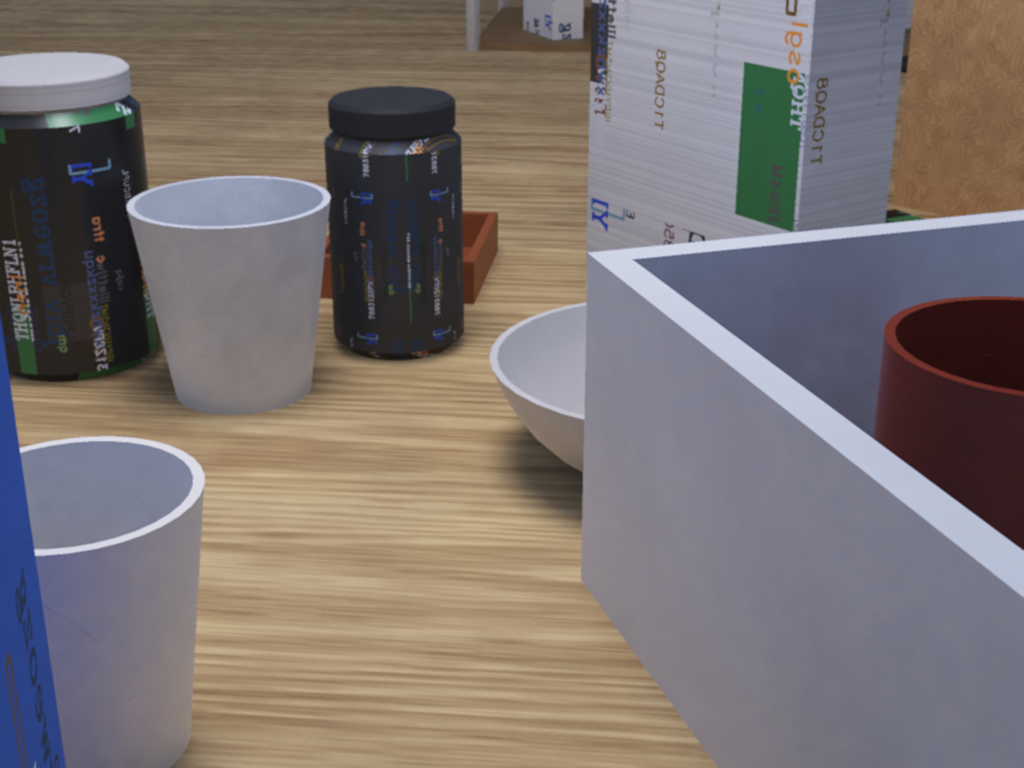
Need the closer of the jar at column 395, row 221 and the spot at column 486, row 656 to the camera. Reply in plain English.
Of the two, the jar at column 395, row 221 and the spot at column 486, row 656, the one nearest the camera is the spot at column 486, row 656.

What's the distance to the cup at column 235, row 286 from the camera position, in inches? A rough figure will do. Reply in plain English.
The camera sees the cup at column 235, row 286 at a depth of 24 in.

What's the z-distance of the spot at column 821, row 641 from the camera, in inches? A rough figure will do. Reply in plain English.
The range from the camera to the spot at column 821, row 641 is 13 in.

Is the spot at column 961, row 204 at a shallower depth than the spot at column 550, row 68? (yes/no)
yes

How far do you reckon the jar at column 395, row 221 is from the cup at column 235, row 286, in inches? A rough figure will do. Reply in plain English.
A string stretched from the jar at column 395, row 221 to the cup at column 235, row 286 would measure 4 in.

